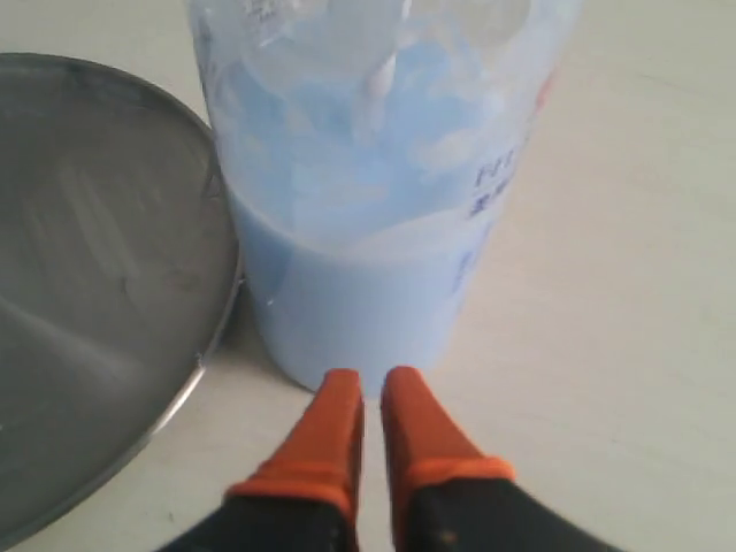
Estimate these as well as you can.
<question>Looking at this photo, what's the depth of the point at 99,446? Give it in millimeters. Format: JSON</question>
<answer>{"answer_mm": 215}</answer>
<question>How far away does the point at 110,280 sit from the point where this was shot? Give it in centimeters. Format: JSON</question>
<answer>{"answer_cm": 25}</answer>
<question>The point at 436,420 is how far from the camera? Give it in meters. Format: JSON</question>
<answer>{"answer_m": 0.10}</answer>
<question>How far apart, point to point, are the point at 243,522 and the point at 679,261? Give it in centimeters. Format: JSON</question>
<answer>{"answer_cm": 27}</answer>
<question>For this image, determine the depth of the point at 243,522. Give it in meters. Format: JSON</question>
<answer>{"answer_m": 0.07}</answer>
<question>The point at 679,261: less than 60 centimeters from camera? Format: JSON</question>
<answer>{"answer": true}</answer>
